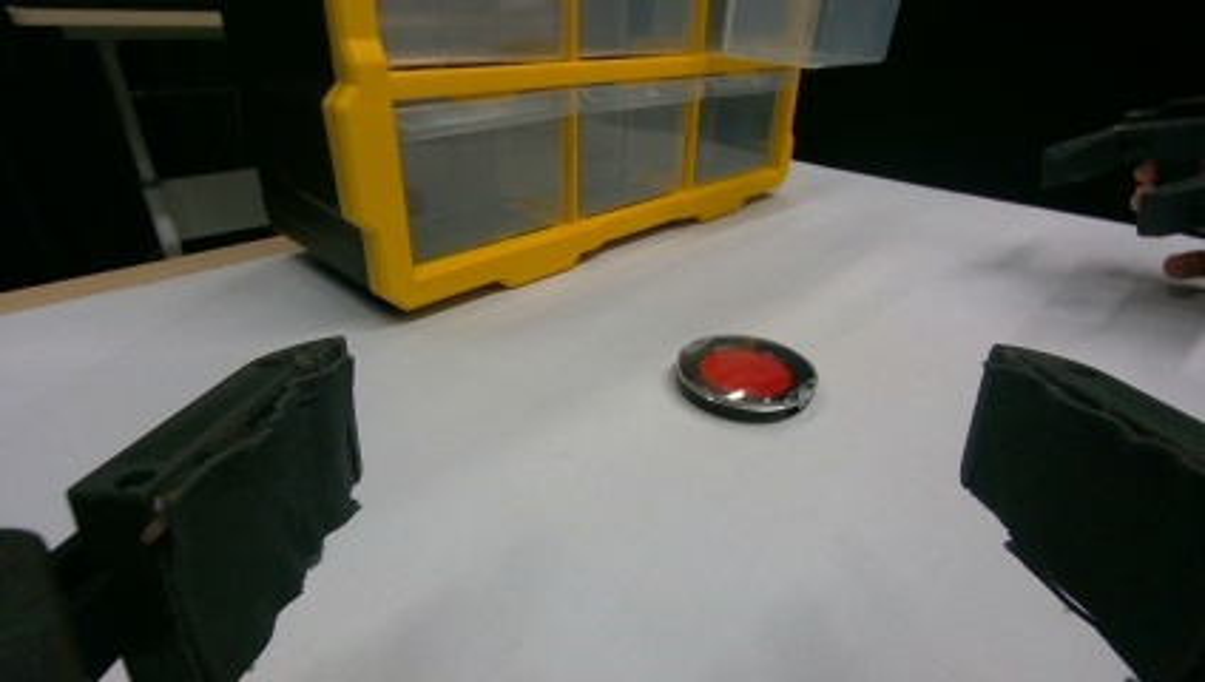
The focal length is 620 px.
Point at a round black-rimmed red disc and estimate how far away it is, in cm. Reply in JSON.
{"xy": [746, 376], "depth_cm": 27.1}
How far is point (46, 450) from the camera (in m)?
0.226
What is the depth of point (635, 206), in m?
0.435
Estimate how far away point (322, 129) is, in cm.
29.6
